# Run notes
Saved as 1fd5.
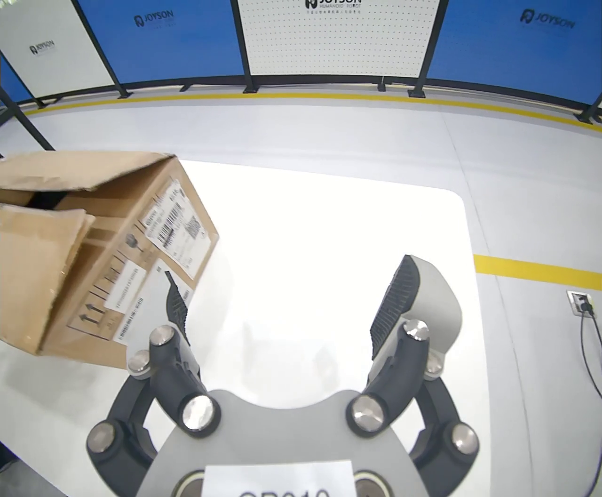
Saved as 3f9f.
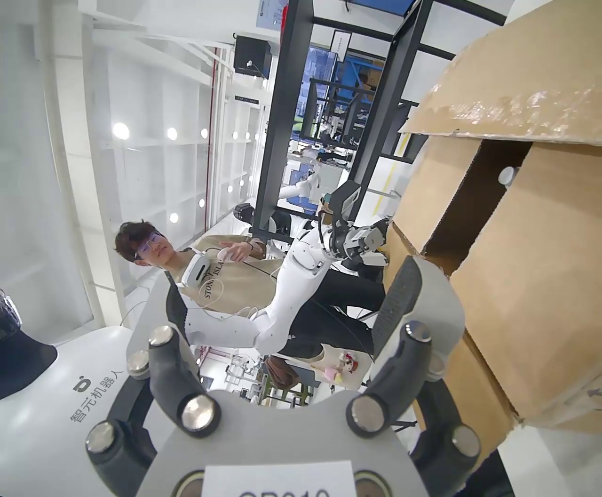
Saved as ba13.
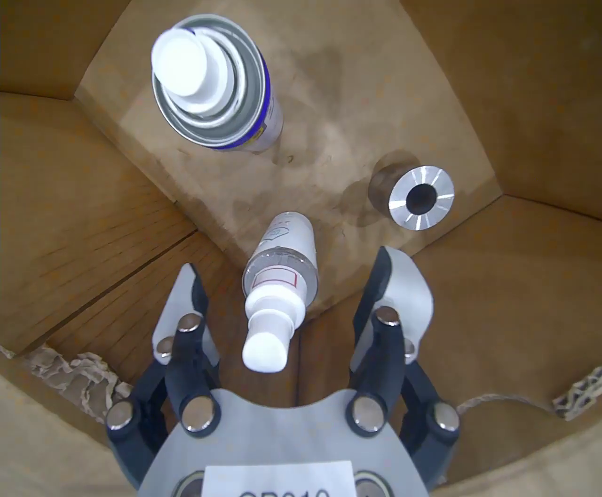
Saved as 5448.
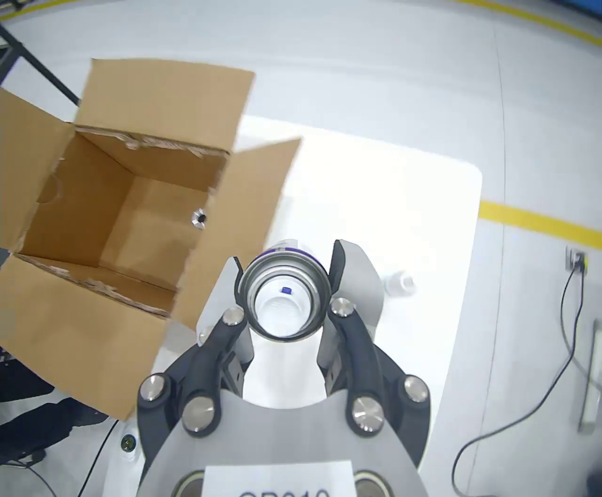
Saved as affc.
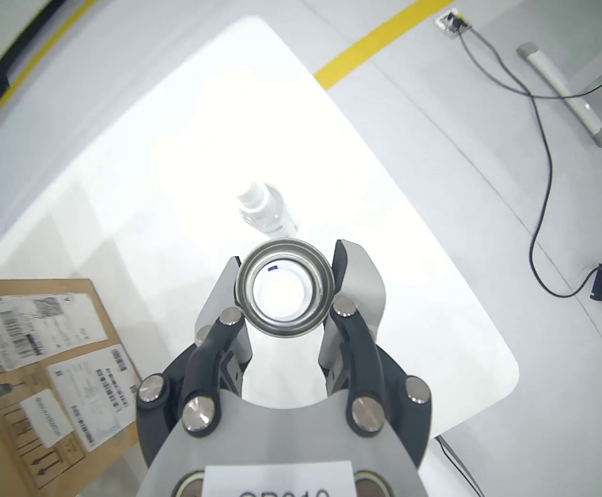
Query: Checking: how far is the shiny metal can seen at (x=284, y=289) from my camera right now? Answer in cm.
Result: Approximately 9.6 cm.
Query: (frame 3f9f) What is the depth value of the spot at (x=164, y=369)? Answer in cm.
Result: I'd estimate 6.8 cm.
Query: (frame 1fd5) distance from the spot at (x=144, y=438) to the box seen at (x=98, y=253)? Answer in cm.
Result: Around 19.5 cm, point to point.
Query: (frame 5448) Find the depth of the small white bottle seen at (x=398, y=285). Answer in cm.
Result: Maybe 31.6 cm.
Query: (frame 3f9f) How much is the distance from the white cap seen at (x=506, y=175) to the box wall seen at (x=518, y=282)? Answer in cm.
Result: Around 14.1 cm, point to point.
